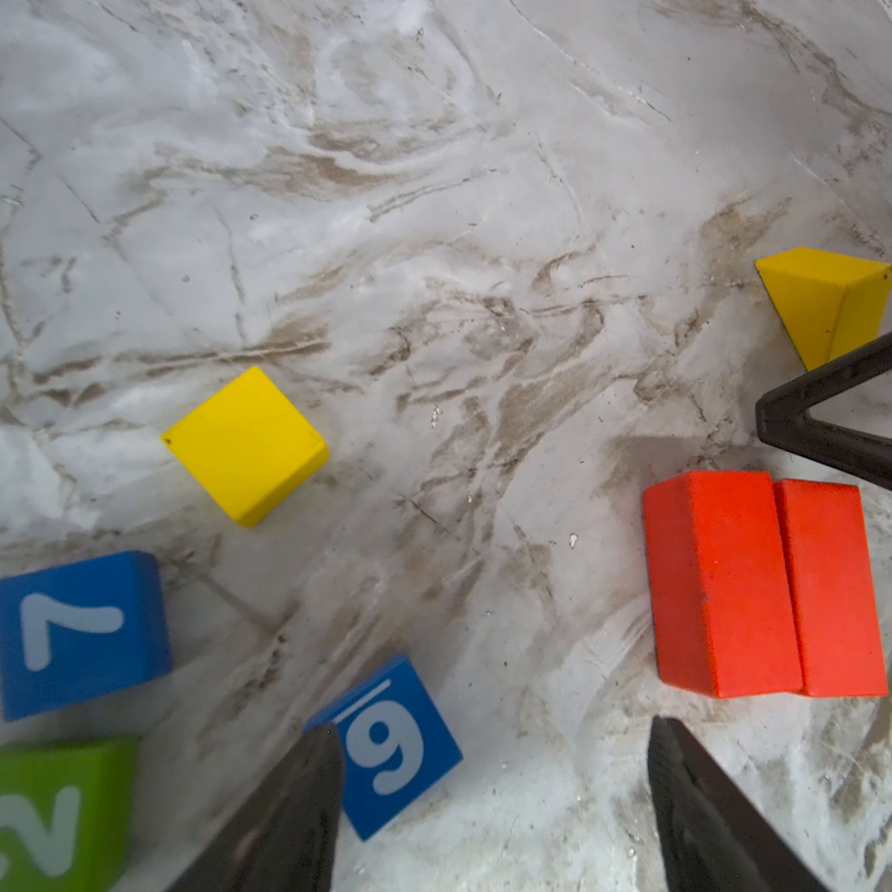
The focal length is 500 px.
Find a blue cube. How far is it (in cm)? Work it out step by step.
Location: (79, 621)
Opposite edges: (64, 566), (93, 697)
Size in the image = √((93 - 64)² + (697 - 566)²) = 134 px
Real size ≈ 3.0 cm
Distance = focal length · real size / size in the image = 500 · 3.0 / 134 = 11.2 cm
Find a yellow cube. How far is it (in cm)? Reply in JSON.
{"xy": [248, 444], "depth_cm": 13.6}
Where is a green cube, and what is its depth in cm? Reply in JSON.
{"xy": [40, 803], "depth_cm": 10.9}
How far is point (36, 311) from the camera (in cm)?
14.4
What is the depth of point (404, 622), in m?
0.149
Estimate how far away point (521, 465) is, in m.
0.169
